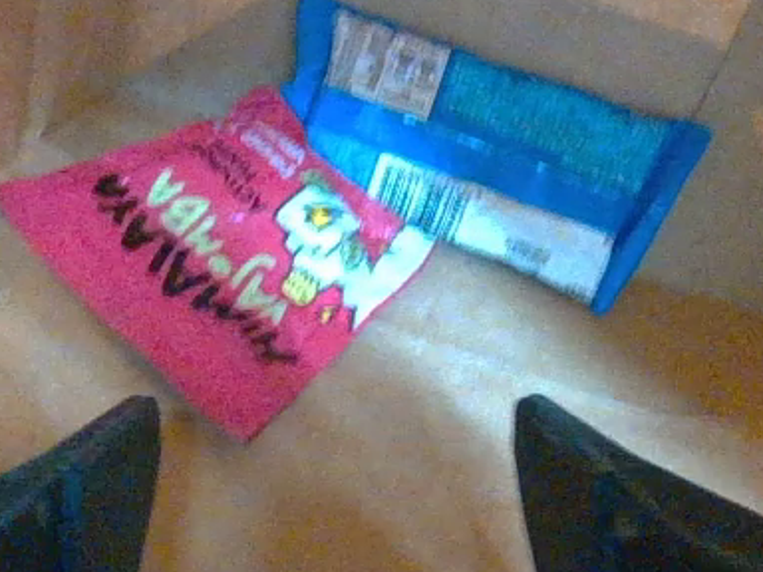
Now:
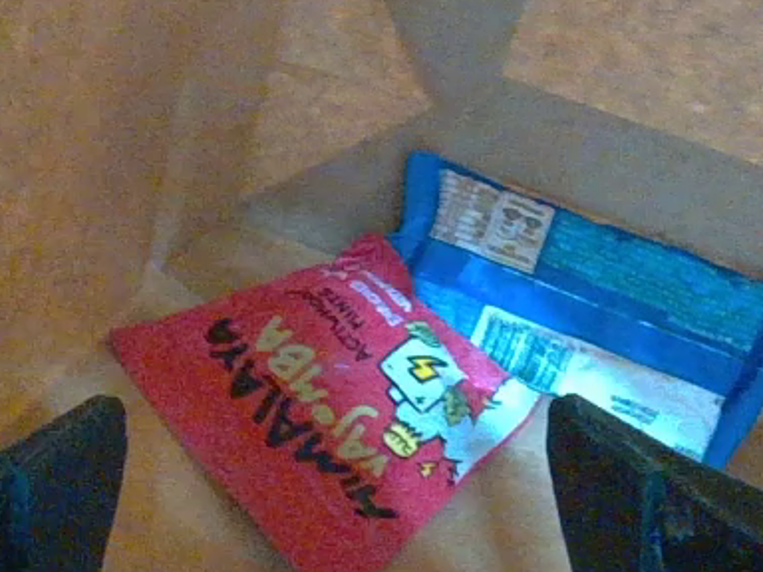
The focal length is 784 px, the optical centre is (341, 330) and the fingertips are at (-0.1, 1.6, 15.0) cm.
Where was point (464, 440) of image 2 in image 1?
[361, 286]
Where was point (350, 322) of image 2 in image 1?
[243, 173]
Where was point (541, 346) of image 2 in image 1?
[438, 193]
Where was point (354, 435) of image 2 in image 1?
[252, 285]
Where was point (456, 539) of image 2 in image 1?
[354, 380]
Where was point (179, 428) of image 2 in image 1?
[72, 282]
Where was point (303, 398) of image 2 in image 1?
[198, 250]
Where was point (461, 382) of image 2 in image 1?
[358, 230]
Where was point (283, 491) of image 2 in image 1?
[182, 340]
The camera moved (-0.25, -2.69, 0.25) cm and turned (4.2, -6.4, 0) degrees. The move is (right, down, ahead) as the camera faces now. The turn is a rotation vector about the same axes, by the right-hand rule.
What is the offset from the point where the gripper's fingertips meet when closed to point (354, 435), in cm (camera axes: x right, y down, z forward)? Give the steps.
Match in image 1: (252, 285)
Lens distortion: small
Without the rotation = (252, 285) rotated by (-4.2, 6.4, 0) degrees = (340, 343)
Disparity in y = 343 - 435 = -92 px
Pixels from centre = 343 - 330 = 13 px
Depth = (focal length * move down - pixels from centre * move ahead) / disparity = (784 * (-2.69) - 13 * 0.25) / (-92) = (-2108.96 - 3.25) / (-92) = -2112.21 / (-92) = 23.0 cm
Right of the camera = (x - centre x) * depth / focal length = (354 - 341) * 23.0 / 784 = 0.4 cm
Down from the camera = (y - centre y) * depth / focal length = (435 - 330) * 23.0 / 784 = 3.1 cm
From the fingertips = (right, down, depth) - fingertips = (0.4, 3.1, 23.0) - (-0.1, 1.6, 15.0) = (0.5, 1.5, 8.0) cm
Between the fingers? no
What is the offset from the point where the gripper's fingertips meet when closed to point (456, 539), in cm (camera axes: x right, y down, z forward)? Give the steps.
Match in image 1: (354, 380)
Lens distortion: small
Without the rotation = (354, 380) rotated by (-4.2, 6.4, 0) degrees = (443, 439)
Disparity in y = 439 - 539 = -100 px
Pixels from centre = 439 - 330 = 109 px
Depth = (focal length * move down - pixels from centre * move ahead) / disparity = (784 * (-2.69) - 109 * 0.25) / (-100) = (-2108.96 - 27.25) / (-100) = -2136.21 / (-100) = 21.4 cm
Right of the camera = (x - centre x) * depth / focal length = (456 - 341) * 21.4 / 784 = 3.1 cm
Down from the camera = (y - centre y) * depth / focal length = (539 - 330) * 21.4 / 784 = 5.7 cm
From the fingertips = (right, down, depth) - fingertips = (3.1, 5.7, 21.4) - (-0.1, 1.6, 15.0) = (3.2, 4.1, 6.4) cm
Between the fingers? no
